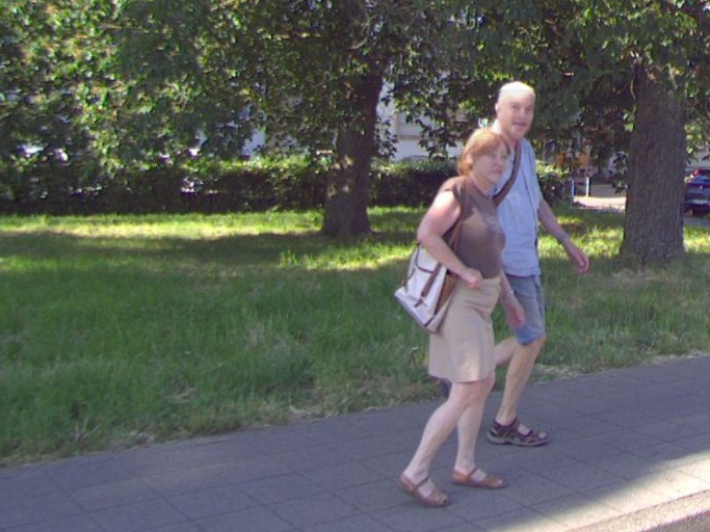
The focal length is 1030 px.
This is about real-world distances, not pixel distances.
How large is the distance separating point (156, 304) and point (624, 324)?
3.84 m

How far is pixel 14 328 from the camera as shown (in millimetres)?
8190

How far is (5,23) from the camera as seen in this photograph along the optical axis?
1369cm

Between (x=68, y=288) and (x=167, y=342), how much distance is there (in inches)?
126

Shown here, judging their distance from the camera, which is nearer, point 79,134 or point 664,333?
point 664,333

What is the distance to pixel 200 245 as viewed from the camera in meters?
15.3

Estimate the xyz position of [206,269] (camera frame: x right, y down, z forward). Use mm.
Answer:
(-1571, 21, 11912)

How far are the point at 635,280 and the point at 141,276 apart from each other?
5.07 m

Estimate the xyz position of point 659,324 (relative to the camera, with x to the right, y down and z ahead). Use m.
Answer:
(2.43, 0.47, 8.03)

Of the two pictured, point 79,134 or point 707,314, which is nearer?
point 707,314

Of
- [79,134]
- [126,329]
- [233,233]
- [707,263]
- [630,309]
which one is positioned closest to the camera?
[126,329]

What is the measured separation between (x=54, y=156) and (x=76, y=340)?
6459mm

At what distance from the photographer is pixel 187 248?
48.9 ft

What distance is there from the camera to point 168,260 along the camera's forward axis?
13.1 metres

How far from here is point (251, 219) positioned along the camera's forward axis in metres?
21.2

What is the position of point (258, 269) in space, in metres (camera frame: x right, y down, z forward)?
(-1.05, 0.02, 12.33)

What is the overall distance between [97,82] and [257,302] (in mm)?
4293

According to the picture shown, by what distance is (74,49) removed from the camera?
1190 cm

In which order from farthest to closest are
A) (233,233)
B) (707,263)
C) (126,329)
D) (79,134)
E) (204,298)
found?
(233,233), (79,134), (707,263), (204,298), (126,329)

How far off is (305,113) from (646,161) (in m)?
10.4

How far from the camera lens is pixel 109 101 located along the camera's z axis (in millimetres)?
12061

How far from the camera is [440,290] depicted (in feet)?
14.1
